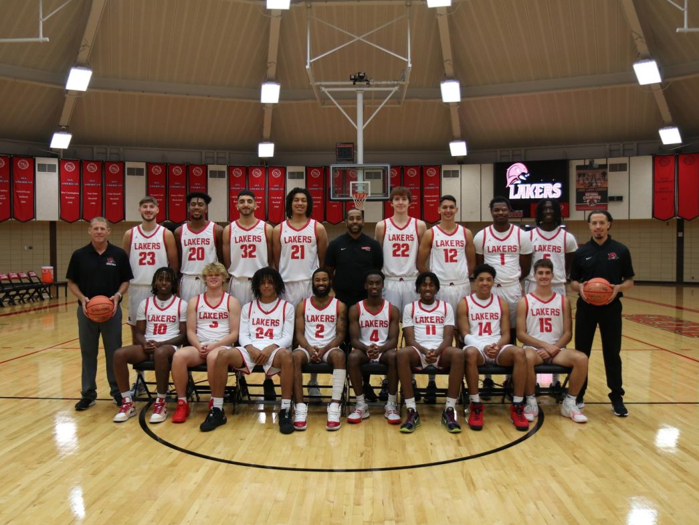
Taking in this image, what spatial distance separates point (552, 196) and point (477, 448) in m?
14.5

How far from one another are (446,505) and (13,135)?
16.8 m

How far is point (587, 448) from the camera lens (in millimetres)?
3870

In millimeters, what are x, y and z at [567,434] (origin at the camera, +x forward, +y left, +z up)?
(4181, -1670, -1319)

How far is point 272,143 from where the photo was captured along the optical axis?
16543mm

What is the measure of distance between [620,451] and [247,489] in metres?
2.56

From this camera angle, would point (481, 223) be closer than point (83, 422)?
No

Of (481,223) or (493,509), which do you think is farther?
(481,223)

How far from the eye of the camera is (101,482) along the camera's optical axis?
11.1 ft

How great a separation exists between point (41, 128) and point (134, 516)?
15.9m

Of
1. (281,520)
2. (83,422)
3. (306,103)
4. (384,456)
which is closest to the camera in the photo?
(281,520)

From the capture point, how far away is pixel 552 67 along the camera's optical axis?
14.3 m

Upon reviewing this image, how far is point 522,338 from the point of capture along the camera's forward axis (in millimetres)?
4740

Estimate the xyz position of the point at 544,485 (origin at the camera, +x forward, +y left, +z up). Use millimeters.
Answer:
(3275, -1171, -1332)

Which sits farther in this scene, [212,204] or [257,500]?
[212,204]

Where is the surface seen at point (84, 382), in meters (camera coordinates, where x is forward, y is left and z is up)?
(4.92, 2.35, -1.06)

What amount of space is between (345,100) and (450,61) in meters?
3.21

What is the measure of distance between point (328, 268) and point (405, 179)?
42.3 feet

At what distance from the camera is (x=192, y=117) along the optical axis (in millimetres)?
16407

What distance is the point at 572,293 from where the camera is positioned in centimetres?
1497

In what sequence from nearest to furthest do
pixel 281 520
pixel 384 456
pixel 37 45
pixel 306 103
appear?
pixel 281 520
pixel 384 456
pixel 37 45
pixel 306 103

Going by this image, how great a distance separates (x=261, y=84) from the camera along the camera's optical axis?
50.1ft

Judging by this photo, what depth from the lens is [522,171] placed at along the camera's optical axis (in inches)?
662
